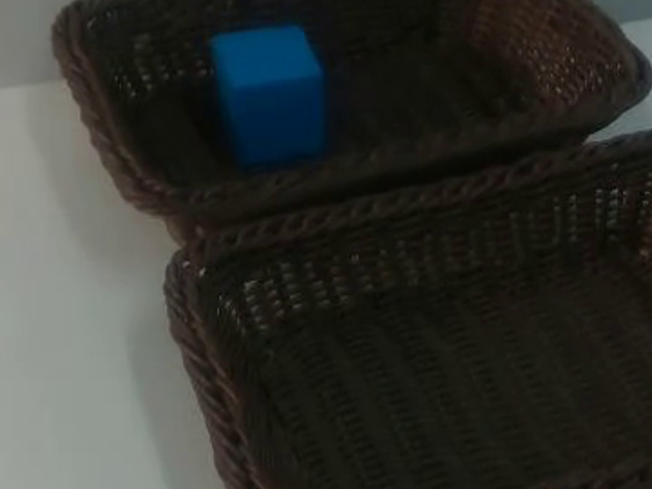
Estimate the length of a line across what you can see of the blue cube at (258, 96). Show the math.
Physical span ≈ 5.6 cm
Endpoints: (219, 103), (323, 87)
Span in the image = √((323 - 219)² + (103 - 87)²) = 105 px
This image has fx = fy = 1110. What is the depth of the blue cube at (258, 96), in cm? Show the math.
Distance = focal length · physical span / span in the image = 1110 · 5.6 / 105 = 59.2 cm
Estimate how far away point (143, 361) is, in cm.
55.1
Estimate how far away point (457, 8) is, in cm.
69.3
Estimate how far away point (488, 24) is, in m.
0.687
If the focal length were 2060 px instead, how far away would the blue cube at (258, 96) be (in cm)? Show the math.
Distance = focal length · physical span / span in the image = 2060 · 5.6 / 105 = 109.9 cm
